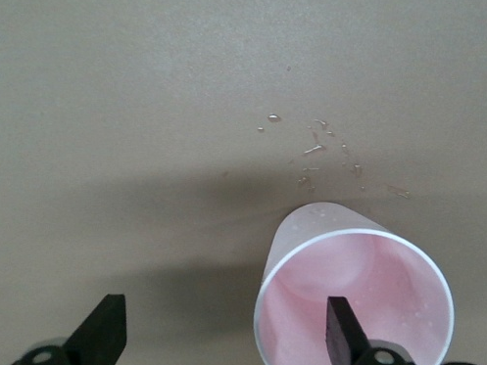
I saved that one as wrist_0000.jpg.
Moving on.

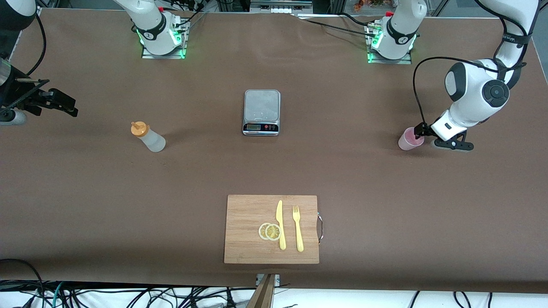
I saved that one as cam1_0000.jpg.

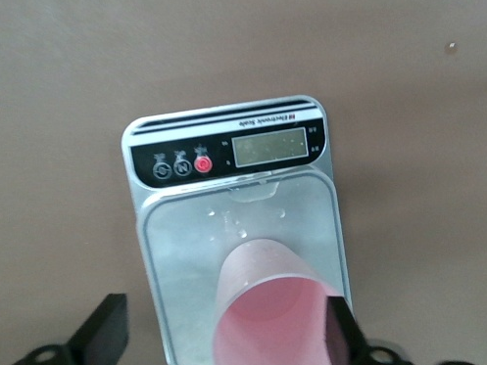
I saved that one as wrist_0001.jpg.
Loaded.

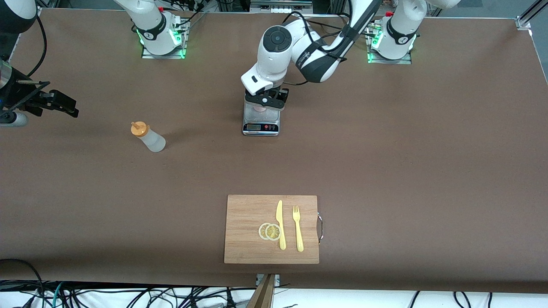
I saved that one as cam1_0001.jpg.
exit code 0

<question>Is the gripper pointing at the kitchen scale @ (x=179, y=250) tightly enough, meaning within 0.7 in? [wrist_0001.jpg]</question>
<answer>no</answer>
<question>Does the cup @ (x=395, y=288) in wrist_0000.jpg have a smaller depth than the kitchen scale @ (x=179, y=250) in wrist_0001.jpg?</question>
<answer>yes</answer>
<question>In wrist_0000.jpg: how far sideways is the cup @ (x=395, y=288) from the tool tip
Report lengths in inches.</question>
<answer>right by 3</answer>
